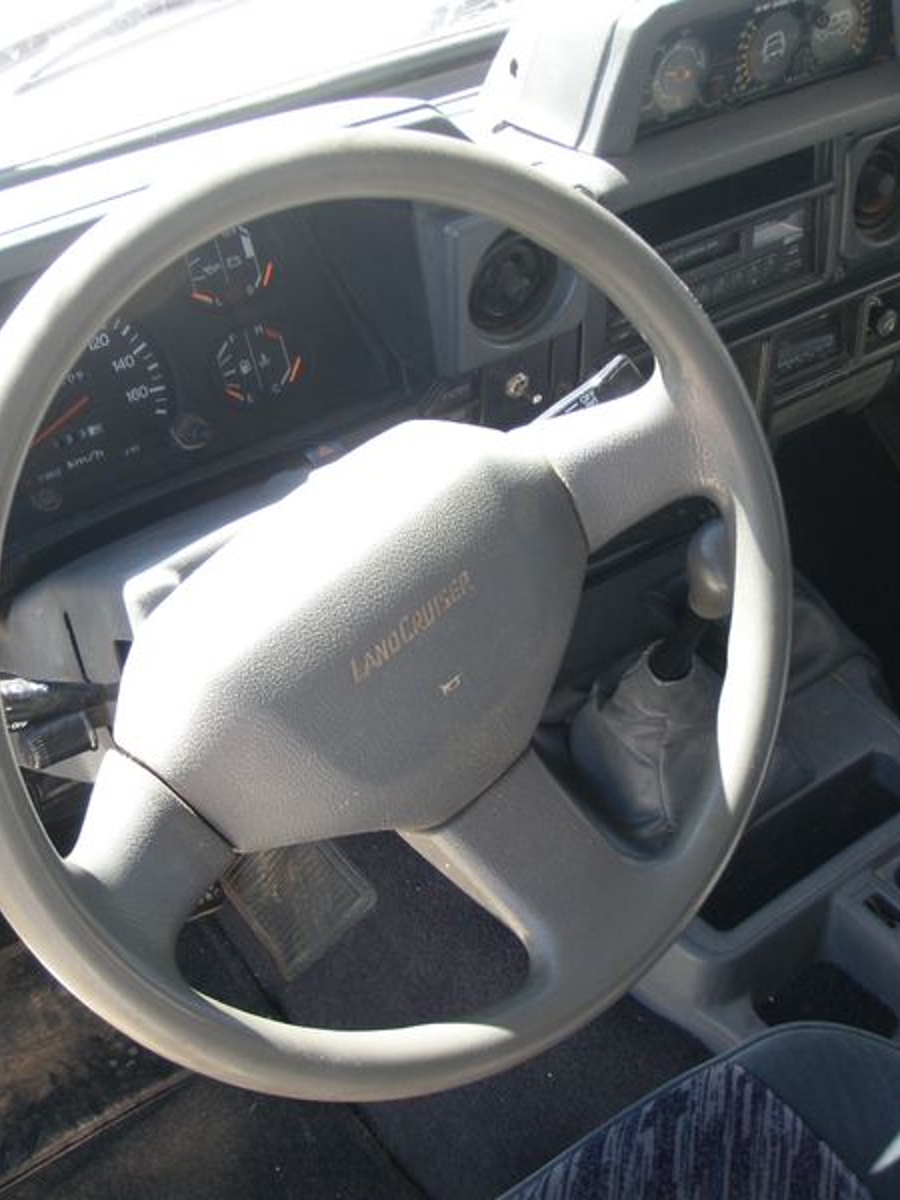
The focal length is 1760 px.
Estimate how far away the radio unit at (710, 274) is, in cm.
111.7
